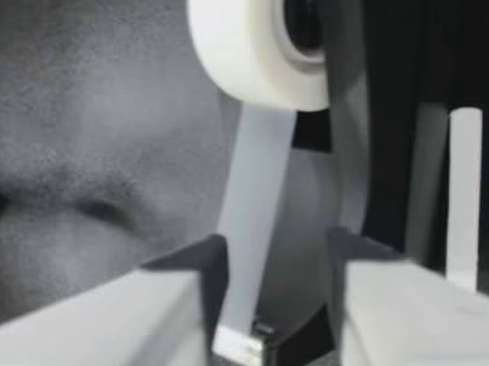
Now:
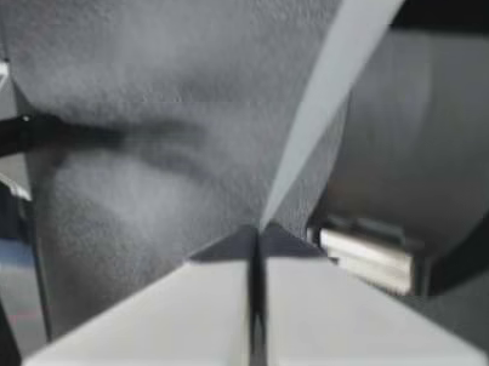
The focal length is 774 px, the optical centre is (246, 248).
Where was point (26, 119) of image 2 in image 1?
out of view
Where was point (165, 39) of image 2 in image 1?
[91, 127]
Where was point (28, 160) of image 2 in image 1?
out of view
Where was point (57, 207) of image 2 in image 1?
out of view
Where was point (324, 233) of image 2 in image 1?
hidden
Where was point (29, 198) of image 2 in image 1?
out of view
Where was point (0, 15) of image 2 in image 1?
out of view
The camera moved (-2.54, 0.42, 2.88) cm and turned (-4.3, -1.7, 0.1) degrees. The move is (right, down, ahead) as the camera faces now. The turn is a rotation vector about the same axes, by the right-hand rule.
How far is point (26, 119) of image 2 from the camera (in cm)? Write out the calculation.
Same point in image 1: out of view, so can't triangulate
Depth ≈ 39.9 cm
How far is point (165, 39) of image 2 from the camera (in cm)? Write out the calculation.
Same point in image 1: (91, 127)
Lens distortion: small
Without the rotation = (91, 127) rotated by (4.3, 1.7, -0.1) degrees = (112, 68)
Disparity in x = 112 - 165 = -53 px
Pixels from centre = 112 - 246 = -134 px
Depth = (focal length × move right - pixels from centre × move ahead) / disparity = (774 × (-2.54) - (-134) × 2.88) / (-53) = (-1965.96 - (-385.92)) / (-53) = -1580.04 / (-53) = 29.8 cm
